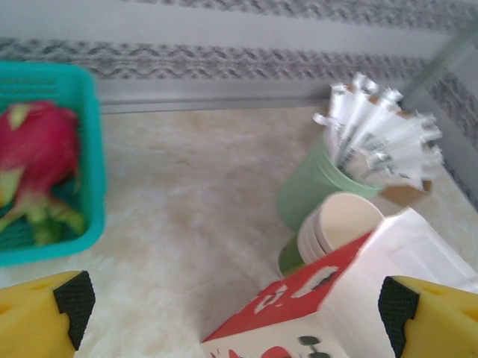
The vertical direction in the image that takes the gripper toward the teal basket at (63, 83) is up.
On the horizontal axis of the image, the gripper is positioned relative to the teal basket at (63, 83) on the right.
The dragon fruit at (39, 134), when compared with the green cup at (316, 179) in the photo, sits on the left.
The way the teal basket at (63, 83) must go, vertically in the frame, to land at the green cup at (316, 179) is down.
